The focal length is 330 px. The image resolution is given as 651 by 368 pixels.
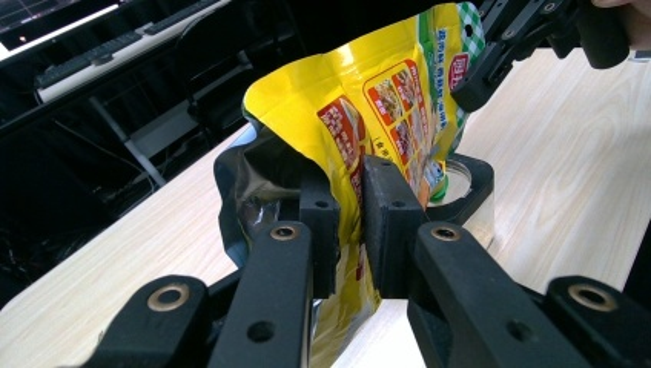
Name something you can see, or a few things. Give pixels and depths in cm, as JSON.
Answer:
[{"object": "pouch", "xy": [361, 144], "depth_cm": 12.1}]

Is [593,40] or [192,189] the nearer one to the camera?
[593,40]

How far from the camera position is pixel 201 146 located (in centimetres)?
200.7

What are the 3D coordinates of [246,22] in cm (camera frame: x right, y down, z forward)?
(-28.9, -59.3, 121.2)

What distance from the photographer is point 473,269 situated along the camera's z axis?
62 mm

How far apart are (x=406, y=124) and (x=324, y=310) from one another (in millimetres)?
87

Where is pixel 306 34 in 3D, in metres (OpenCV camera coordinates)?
(-0.104, -0.819, 1.815)

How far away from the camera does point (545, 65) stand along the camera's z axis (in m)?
0.479

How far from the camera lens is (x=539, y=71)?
472mm

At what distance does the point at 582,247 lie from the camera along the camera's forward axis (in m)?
0.270

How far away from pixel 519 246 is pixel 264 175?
0.270m

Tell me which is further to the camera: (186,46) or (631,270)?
(186,46)

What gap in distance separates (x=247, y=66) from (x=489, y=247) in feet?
5.470

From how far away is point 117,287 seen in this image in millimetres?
424

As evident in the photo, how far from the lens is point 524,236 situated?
29.3cm

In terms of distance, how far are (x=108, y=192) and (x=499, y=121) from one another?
212.5 cm

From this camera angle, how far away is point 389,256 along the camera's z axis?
8.4cm
